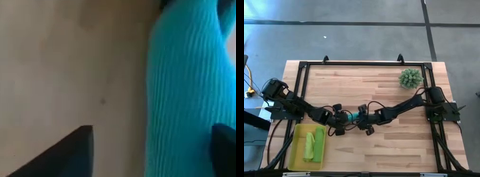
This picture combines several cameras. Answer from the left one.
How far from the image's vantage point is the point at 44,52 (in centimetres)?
13.8

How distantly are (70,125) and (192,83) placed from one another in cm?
5.6

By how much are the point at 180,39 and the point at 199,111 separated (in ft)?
0.10

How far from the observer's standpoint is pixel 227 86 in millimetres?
118

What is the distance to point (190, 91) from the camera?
0.385 feet

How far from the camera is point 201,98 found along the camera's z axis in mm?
116

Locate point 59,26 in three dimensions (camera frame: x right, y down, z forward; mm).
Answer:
(-27, -29, 143)

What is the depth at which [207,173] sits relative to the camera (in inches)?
4.27

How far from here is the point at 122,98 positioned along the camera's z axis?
0.15m

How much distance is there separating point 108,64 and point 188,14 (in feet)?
0.15

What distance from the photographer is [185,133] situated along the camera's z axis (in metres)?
0.11

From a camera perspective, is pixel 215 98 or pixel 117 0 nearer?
pixel 215 98

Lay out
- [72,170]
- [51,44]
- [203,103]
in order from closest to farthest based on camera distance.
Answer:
[72,170], [203,103], [51,44]

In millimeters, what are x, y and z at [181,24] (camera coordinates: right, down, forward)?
(26, -27, 127)

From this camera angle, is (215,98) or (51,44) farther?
(51,44)

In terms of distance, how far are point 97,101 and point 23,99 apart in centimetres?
3.3

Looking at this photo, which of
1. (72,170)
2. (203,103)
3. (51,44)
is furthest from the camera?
(51,44)

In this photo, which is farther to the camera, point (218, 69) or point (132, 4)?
point (132, 4)

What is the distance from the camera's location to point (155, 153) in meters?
0.12

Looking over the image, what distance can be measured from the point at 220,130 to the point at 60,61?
77mm

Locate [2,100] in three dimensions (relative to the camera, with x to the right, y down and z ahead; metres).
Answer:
(-0.047, 0.005, 0.126)

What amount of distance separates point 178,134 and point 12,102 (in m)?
0.07

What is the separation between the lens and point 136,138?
14.7 centimetres
